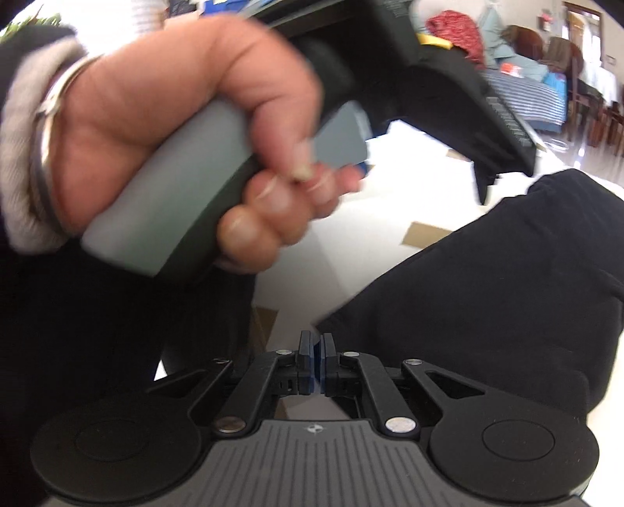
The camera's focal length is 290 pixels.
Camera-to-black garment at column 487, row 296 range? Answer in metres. 0.179
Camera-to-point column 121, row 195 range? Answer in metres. 0.069
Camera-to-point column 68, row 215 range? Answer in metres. 0.063
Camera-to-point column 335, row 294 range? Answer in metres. 0.217
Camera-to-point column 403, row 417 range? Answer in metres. 0.058
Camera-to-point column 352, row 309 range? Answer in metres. 0.193
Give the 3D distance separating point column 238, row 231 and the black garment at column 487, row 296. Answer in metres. 0.174
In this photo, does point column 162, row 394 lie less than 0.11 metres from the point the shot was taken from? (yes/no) yes
